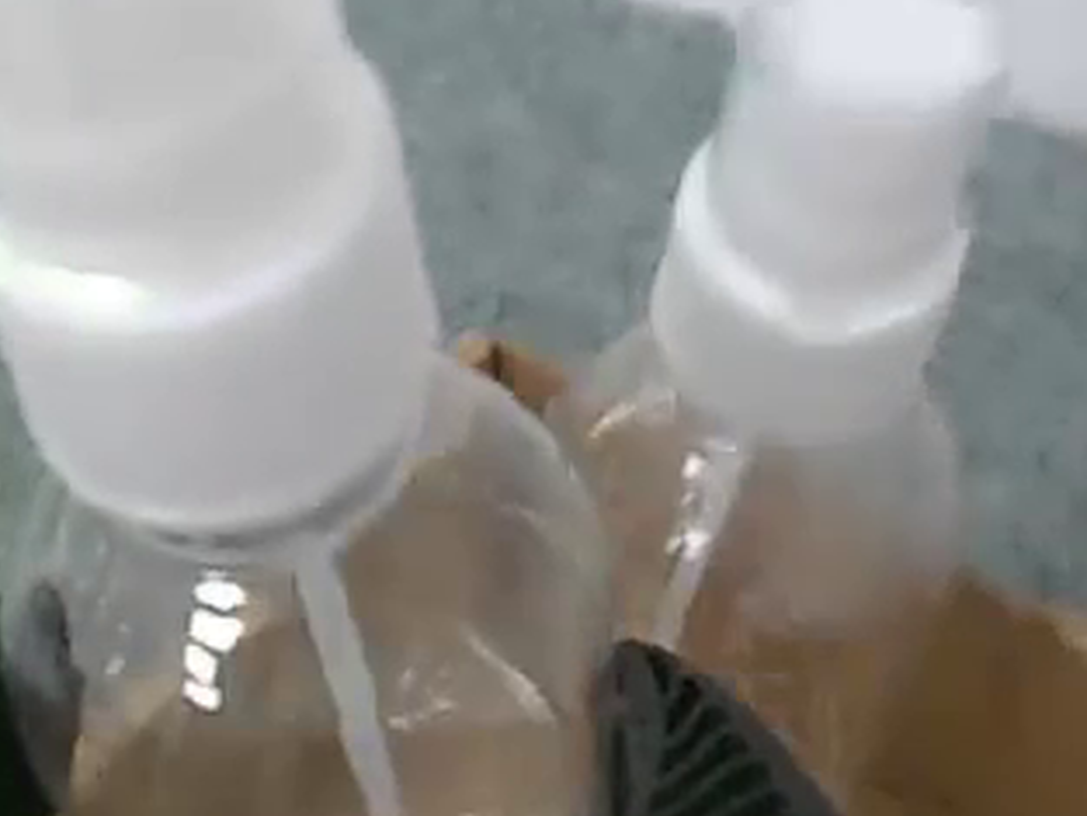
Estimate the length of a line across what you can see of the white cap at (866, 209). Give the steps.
Actual span ≈ 2.1 cm
Edges: (690, 163), (965, 235)
Span in pixels = √((965 − 690)² + (235 − 163)²) = 284 px
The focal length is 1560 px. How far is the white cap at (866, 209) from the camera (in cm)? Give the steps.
Distance from the camera = focal length × actual span / span in pixels = 1560 × 2.1 / 284 = 11.5 cm
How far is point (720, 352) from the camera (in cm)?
12.8
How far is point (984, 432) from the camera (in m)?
0.270
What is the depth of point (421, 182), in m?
0.314
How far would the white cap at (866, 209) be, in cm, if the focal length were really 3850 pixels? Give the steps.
Distance from the camera = focal length × actual span / span in pixels = 3850 × 2.1 / 284 = 28.5 cm
